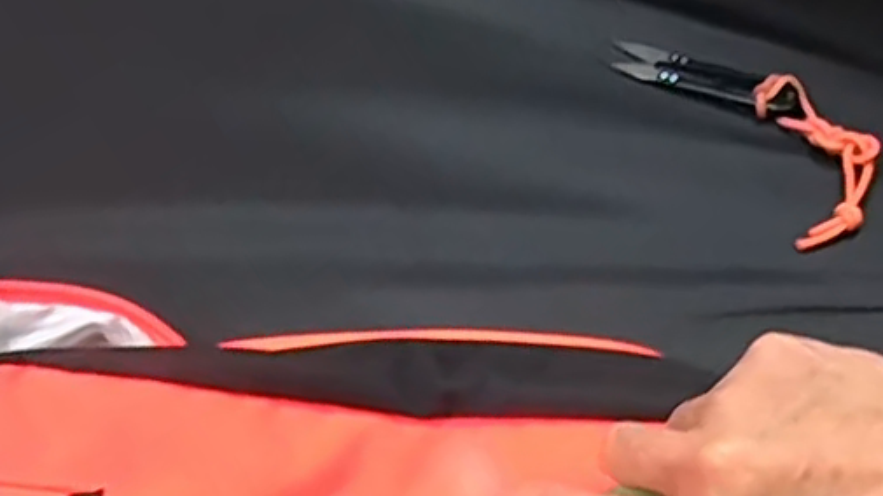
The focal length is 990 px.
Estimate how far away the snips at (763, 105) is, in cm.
47.9
